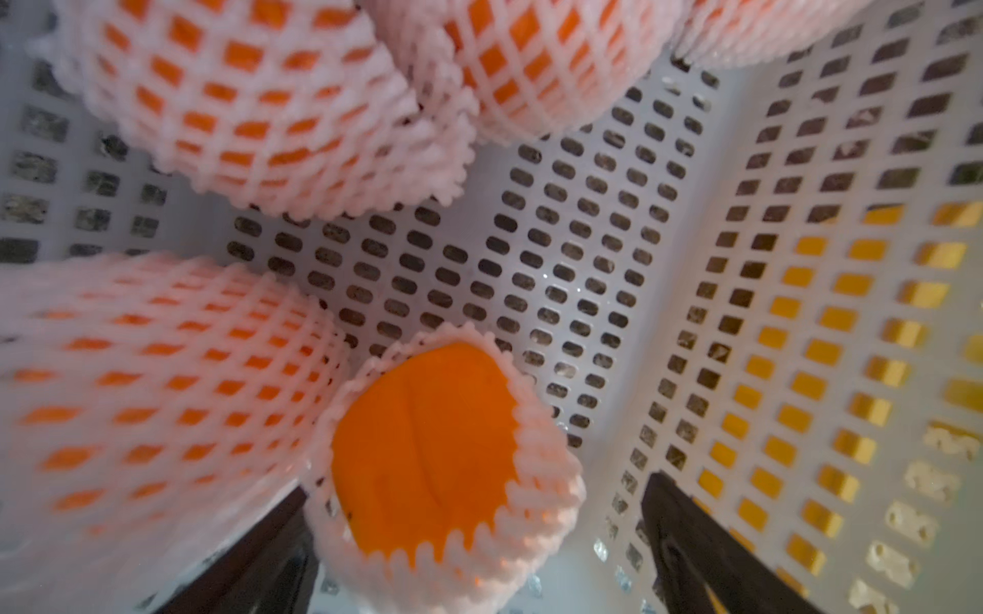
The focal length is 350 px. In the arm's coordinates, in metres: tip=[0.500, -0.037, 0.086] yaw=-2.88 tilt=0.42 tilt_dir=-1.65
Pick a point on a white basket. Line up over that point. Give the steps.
White basket: at (575, 244)
Where the gripper would land: (463, 407)
Error right in the picture ≈ 0.050 m
Error up in the picture ≈ 0.067 m
Picture right, in the arm's axes = (cos(yaw), sin(yaw)) = (cos(-2.88), sin(-2.88)) = (-0.966, -0.259)
Picture up, in the arm's axes = (-sin(yaw), cos(yaw)) = (0.259, -0.966)
Move = error right × picture right + error up × picture up = 0.050 × (-0.966, -0.259) + 0.067 × (0.259, -0.966) = (-0.031, -0.078) m
Target = tip + move = (0.500, -0.037) + (-0.031, -0.078) = (0.469, -0.115) m
Length of the move = √((-0.031)² + (-0.078)²) = 0.084 m
Lined up already (within 0.02 m)? 0.084 ≥ 0.02, so no
